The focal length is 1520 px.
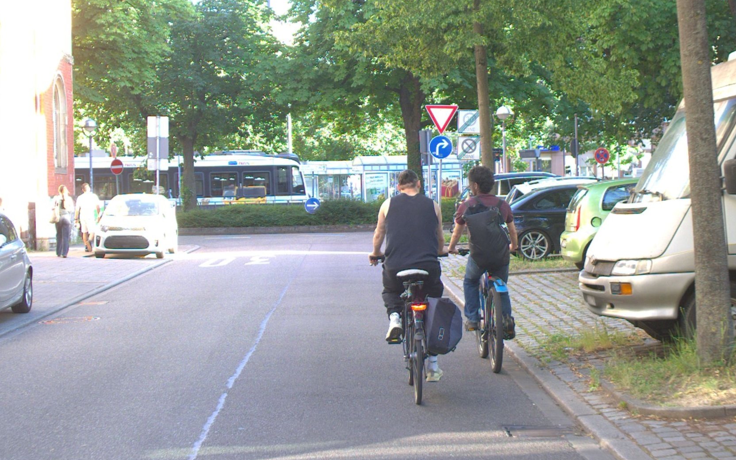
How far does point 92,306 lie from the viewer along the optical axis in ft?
70.8

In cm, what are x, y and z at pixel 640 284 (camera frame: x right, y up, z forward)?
(222, -44, 1236)

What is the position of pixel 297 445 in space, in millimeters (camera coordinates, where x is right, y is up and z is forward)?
(-439, -1338, 9491)

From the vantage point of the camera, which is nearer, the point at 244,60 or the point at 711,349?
the point at 711,349

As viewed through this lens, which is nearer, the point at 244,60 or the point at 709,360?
the point at 709,360

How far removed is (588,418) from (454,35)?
52.8 ft

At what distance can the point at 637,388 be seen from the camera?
1095 centimetres

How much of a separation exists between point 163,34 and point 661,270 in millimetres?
37213

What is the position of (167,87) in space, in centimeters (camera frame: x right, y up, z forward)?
(-782, 551, 5899)

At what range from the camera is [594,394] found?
11.5 m

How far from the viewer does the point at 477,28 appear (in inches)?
934

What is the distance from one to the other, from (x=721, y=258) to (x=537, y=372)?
294 centimetres

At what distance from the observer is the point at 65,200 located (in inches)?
1351

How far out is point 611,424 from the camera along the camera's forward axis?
10176 mm

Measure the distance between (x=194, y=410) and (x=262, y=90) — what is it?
45.3 m

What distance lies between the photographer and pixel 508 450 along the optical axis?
943 cm

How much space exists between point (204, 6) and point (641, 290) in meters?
37.1

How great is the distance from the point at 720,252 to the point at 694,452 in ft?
7.30

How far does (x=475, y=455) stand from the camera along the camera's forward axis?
918 centimetres

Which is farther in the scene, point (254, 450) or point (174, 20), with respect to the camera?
point (174, 20)

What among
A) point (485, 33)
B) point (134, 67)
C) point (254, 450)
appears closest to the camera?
point (254, 450)

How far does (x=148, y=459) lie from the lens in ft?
29.4

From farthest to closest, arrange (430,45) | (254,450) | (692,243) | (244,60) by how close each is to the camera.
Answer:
(244,60), (430,45), (692,243), (254,450)
